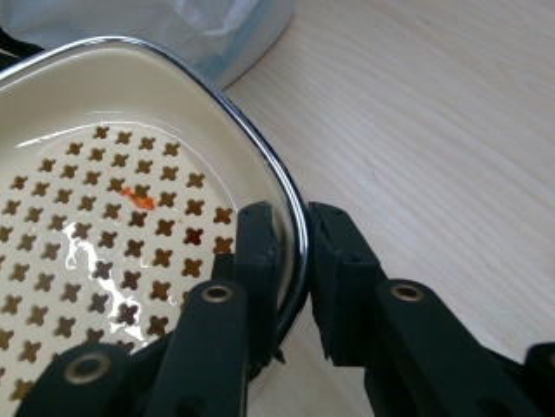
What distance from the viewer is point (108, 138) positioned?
151mm

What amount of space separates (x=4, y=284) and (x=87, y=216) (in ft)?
0.114

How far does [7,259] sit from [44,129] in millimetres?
55

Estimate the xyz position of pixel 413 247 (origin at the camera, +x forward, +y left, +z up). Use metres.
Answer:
(0.231, -0.081, -0.023)

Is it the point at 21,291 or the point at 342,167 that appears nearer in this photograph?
the point at 21,291

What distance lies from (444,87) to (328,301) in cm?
25.5

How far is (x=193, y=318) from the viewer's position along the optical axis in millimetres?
63

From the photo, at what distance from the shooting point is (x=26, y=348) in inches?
4.48

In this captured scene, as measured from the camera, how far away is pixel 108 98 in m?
0.148

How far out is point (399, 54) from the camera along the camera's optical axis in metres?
0.301

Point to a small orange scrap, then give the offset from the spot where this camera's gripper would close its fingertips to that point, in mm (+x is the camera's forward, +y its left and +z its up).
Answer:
[139,198], offset (27, 55, 10)

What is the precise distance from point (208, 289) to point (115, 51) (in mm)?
100

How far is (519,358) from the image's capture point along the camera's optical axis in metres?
0.200

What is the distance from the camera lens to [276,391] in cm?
20.0

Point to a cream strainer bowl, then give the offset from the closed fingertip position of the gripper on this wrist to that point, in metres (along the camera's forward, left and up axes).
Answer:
(63,261), offset (0.015, 0.078, -0.012)

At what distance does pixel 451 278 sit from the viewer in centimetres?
22.1

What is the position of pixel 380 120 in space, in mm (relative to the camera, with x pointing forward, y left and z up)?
(274, -73, 63)

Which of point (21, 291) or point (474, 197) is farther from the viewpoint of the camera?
point (474, 197)

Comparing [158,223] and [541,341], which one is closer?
[158,223]
